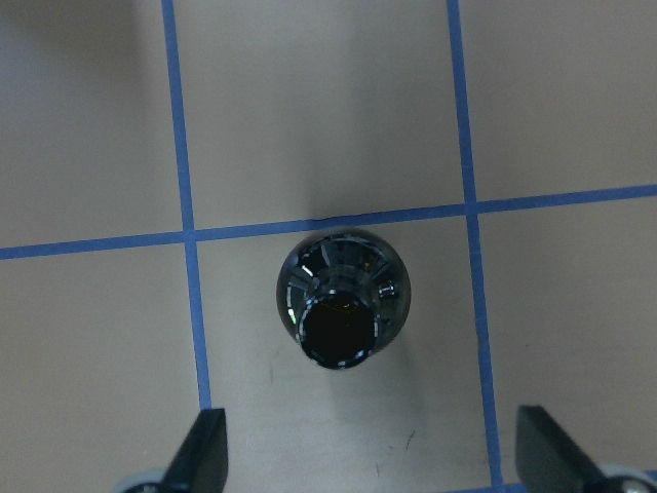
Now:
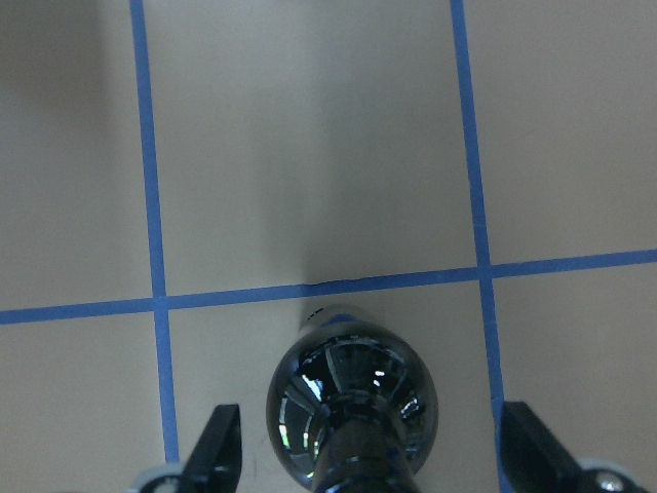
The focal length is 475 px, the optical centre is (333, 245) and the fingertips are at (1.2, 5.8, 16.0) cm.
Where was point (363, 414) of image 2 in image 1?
[348, 283]
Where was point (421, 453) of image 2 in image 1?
[396, 325]
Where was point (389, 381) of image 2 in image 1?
[373, 267]
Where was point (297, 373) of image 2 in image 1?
[297, 265]
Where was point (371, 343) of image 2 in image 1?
[361, 241]
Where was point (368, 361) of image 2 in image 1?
[356, 251]
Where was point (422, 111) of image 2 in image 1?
[417, 66]
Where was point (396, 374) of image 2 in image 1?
[379, 264]
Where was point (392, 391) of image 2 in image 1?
[375, 275]
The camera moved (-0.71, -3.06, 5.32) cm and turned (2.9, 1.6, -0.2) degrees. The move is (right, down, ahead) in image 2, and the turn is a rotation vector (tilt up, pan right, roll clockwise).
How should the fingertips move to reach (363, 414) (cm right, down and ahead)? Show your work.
In image 1: (348, 283)
Lens distortion: small
With the camera's turn undone = (348, 283) rotated by (-2.9, -1.6, 0.2) degrees = (335, 307)
Disparity in y = 307 - 414 = -107 px
Pixels from centre = 307 - 245 = 62 px
Depth = (focal length * move down - pixels from centre * move ahead) / disparity = (475 * (-3.06) - 62 * 5.32) / (-107) = (-1453.5 - 329.84) / (-107) = -1783.34 / (-107) = 16.7 cm
Right of the camera = (x - centre x) * depth / focal length = (363 - 333) * 16.7 / 475 = 1.1 cm
Down from the camera = (y - centre y) * depth / focal length = (414 - 245) * 16.7 / 475 = 5.9 cm
Offset = (right, down, depth) - fingertips = (1.1, 5.9, 16.7) - (1.2, 5.8, 16.0) = (-0.1, 0.1, 0.7) cm
Between the fingers? maybe
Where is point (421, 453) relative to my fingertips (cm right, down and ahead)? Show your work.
In image 1: (396, 325)
Lens distortion: small
With the camera's turn undone = (396, 325) rotated by (-2.9, -1.6, 0.2) degrees = (383, 350)
Disparity in y = 350 - 453 = -103 px
Pixels from centre = 350 - 245 = 105 px
Depth = (focal length * move down - pixels from centre * move ahead) / disparity = (475 * (-3.06) - 105 * 5.32) / (-103) = (-1453.5 - 558.6) / (-103) = -2012.1 / (-103) = 19.5 cm
Right of the camera = (x - centre x) * depth / focal length = (421 - 333) * 19.5 / 475 = 3.6 cm
Down from the camera = (y - centre y) * depth / focal length = (453 - 245) * 19.5 / 475 = 8.5 cm
Offset = (right, down, depth) - fingertips = (3.6, 8.5, 19.5) - (1.2, 5.8, 16.0) = (2.4, 2.7, 3.5) cm
Between the fingers? no
